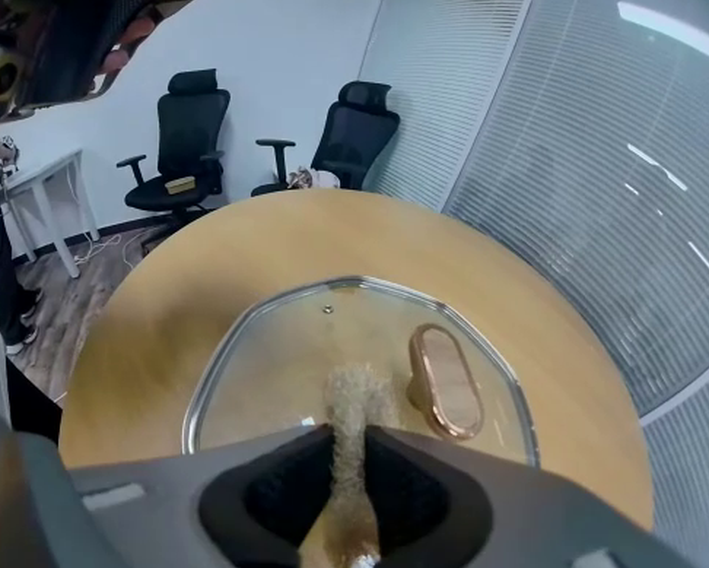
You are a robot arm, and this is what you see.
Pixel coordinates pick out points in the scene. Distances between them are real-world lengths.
- direct distance point 413,465–point 155,241: 79.1 in
- farthest of point 520,381 and point 499,206: point 499,206
- lid pixel: 279,368
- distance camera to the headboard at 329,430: no headboard visible
